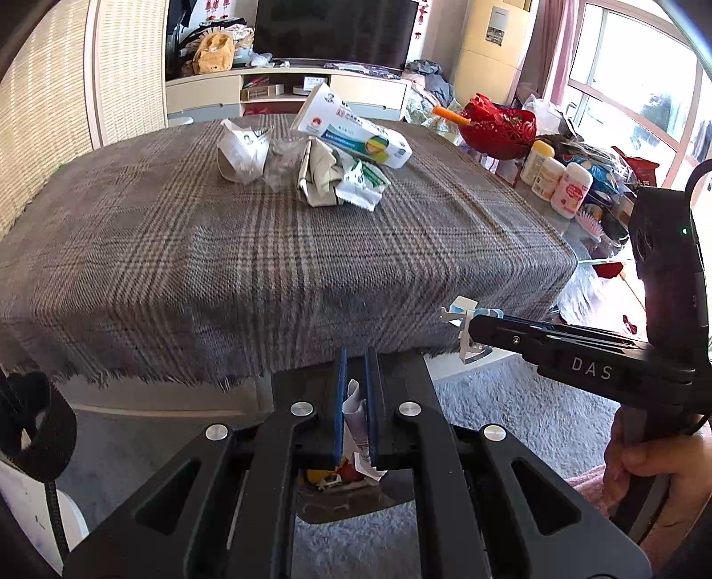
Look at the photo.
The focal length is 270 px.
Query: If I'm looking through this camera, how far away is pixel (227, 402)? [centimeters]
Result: 40.9 cm.
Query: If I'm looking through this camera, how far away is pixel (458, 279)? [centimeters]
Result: 23.4 cm.
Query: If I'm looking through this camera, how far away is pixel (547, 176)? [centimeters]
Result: 41.1 cm.
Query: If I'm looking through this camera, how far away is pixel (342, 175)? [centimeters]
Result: 24.2 cm.
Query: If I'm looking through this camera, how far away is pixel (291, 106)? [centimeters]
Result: 139.8 cm.
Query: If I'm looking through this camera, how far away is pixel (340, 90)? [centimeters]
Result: 126.5 cm.
